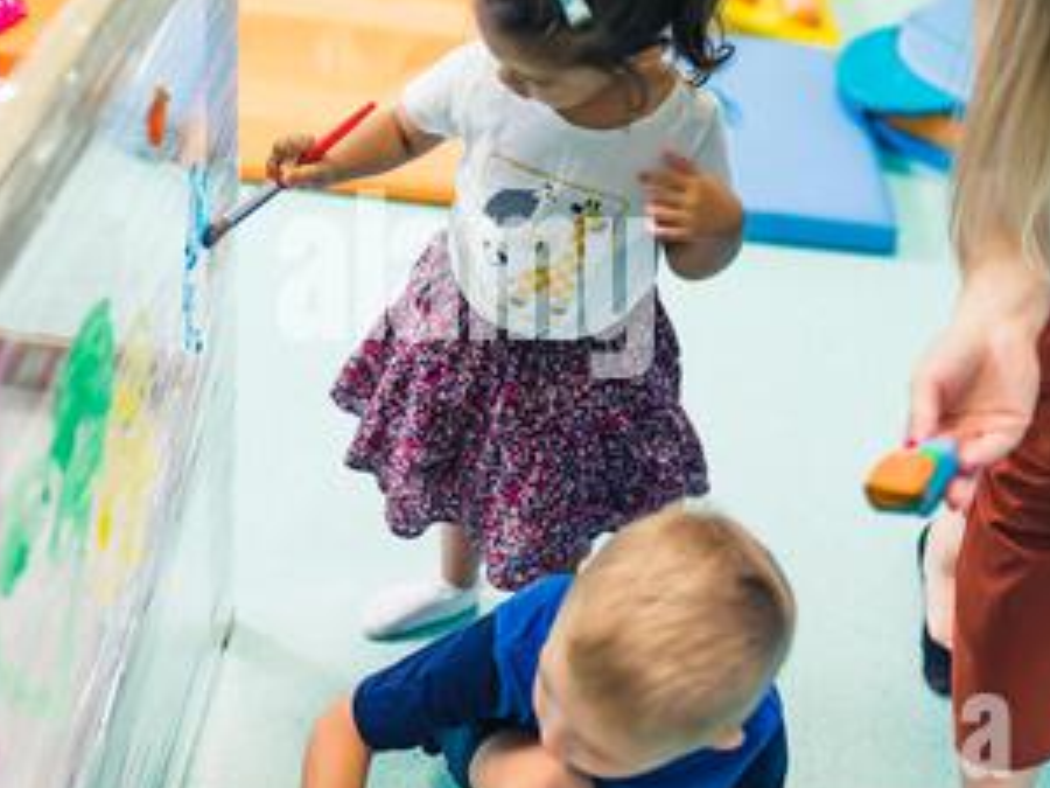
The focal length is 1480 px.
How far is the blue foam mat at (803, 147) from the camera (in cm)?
176.2
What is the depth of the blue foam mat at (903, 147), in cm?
186.6
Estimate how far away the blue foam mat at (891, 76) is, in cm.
187.6
